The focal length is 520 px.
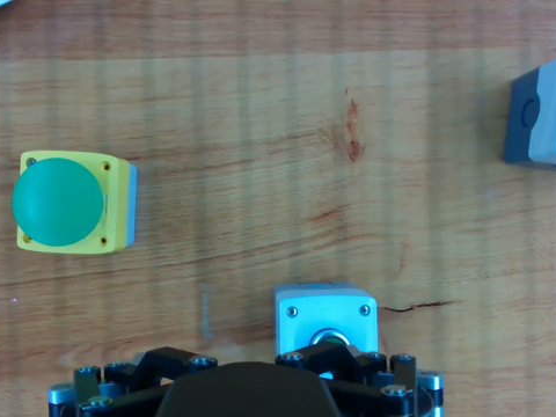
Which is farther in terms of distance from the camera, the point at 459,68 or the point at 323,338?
the point at 459,68

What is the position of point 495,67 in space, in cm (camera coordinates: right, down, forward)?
(18.5, -12.0, 46.1)

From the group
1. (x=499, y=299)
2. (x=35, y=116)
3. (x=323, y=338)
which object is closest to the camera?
(x=323, y=338)

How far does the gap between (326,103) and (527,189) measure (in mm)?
188

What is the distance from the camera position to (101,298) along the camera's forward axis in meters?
0.439

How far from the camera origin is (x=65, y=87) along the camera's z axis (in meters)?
0.435

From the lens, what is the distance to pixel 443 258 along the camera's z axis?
45.9 cm

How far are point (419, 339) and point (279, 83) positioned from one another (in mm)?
251

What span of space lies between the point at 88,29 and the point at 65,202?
170 mm

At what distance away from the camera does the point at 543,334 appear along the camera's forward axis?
46.6cm

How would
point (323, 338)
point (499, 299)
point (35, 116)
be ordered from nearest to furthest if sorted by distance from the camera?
point (323, 338) → point (35, 116) → point (499, 299)

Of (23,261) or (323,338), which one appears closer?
(323,338)

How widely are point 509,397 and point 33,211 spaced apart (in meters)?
0.417

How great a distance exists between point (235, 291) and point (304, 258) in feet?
0.214

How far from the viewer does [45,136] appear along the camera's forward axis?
43.5cm

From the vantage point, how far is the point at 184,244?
1.456 ft

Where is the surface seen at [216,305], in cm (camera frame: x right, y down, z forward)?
(-5.3, 8.3, 44.6)

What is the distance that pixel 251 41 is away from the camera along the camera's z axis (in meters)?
0.446

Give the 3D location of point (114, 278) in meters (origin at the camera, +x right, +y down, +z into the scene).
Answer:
(-0.140, 0.060, 0.440)

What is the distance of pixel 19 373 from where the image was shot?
43.4 cm

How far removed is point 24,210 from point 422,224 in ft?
1.035

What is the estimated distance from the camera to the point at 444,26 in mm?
457
